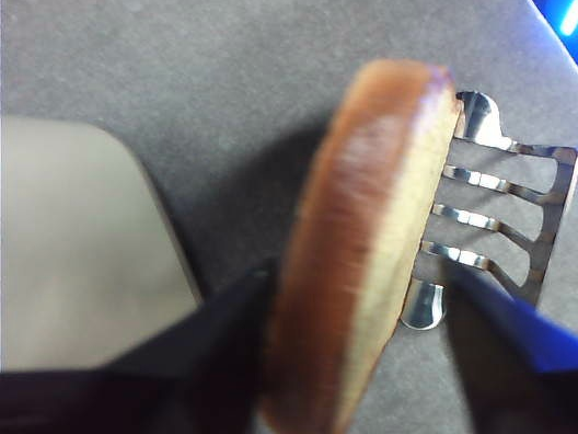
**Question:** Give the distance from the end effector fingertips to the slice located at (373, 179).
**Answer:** about 4.7 centimetres

